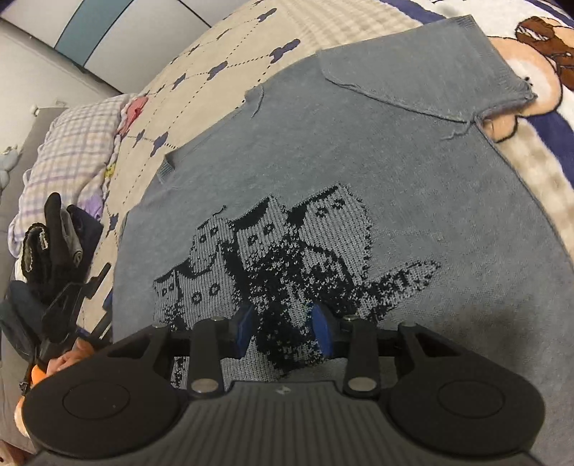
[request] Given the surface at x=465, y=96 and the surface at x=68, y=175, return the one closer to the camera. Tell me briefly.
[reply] The surface at x=465, y=96 is in front.
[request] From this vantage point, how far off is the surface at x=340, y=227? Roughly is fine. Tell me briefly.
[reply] About 167 mm.
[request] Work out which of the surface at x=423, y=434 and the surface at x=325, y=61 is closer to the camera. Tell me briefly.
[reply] The nearer one is the surface at x=423, y=434.
